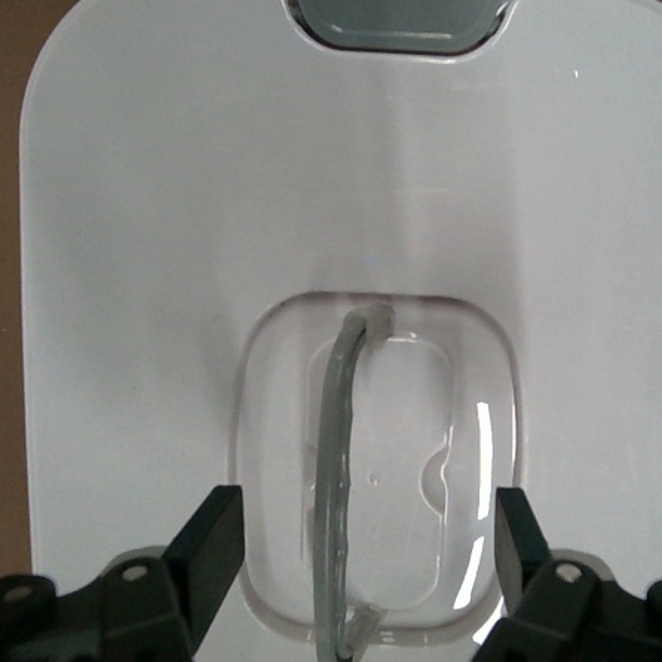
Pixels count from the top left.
1. Should the hand be moved left or right to match up with the grey handle at x=333, y=484?
Left
2. Would the gripper still be short of the grey handle at x=333, y=484 after advancing 5 centimetres in the direction it points? Answer yes or no.
No
